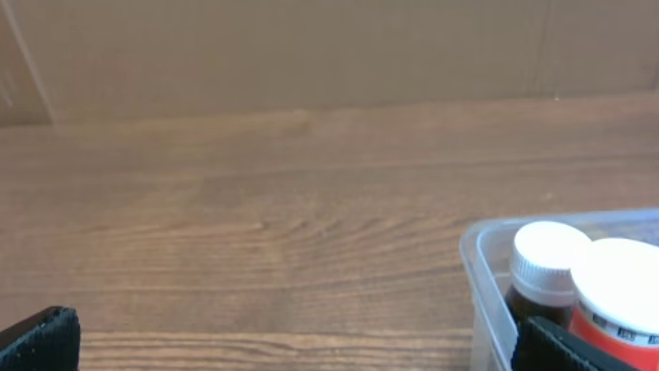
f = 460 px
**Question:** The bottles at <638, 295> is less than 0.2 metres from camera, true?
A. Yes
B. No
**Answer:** A

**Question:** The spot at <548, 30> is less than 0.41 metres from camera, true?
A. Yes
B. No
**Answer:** B

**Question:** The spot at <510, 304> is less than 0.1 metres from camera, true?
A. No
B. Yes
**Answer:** A

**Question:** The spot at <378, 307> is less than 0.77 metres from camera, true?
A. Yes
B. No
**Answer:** A

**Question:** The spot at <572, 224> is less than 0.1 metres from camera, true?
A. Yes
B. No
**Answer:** B

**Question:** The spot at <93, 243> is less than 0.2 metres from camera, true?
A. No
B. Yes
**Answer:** A

